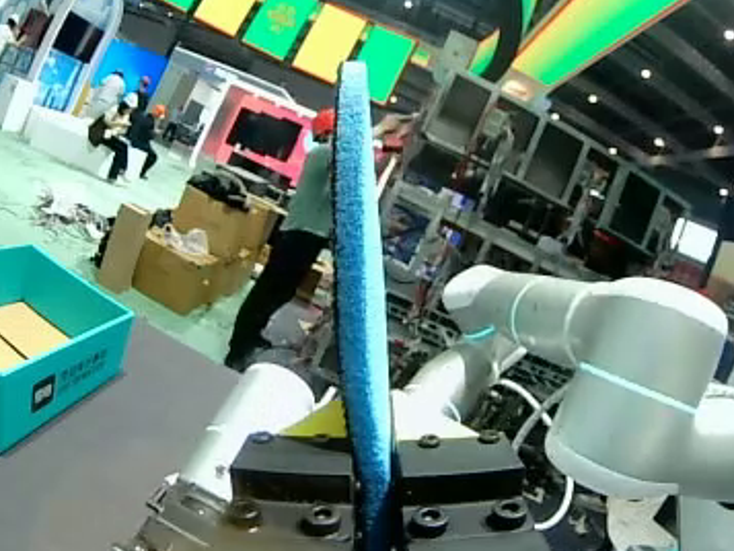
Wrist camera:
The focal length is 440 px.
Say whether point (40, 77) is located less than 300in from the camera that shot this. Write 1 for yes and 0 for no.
1
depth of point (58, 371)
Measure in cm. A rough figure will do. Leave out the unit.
52
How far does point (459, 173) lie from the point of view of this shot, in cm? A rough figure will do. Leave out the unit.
232
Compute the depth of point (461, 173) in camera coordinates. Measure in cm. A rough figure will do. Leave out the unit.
232
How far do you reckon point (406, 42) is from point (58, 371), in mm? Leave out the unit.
7271
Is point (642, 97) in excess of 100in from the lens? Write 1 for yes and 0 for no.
1
